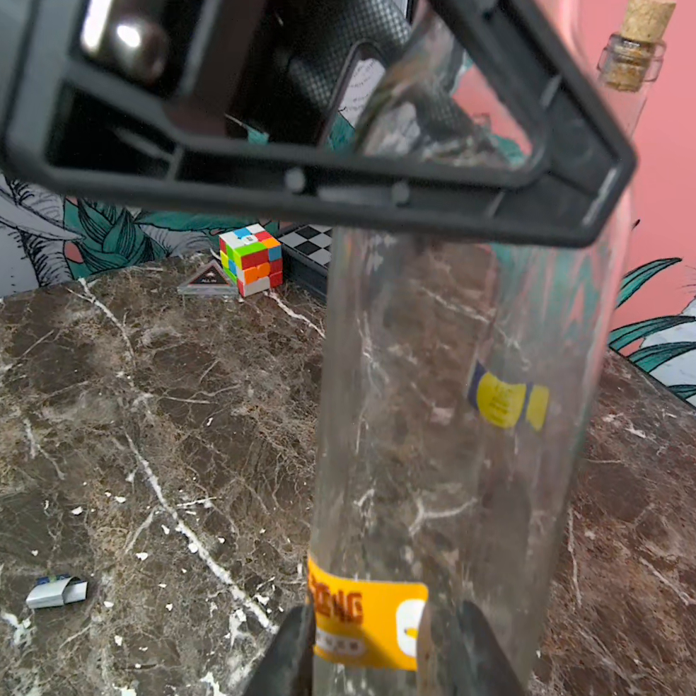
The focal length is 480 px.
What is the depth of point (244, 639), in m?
0.321
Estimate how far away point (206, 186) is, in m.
0.065
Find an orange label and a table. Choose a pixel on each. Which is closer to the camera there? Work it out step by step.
Orange label: pixel (367, 617), depth ~ 9.7 cm
Table: pixel (73, 395), depth ~ 45.4 cm
Compare the depths: 9.7 < 45.4
Closer: orange label
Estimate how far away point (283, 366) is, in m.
0.509
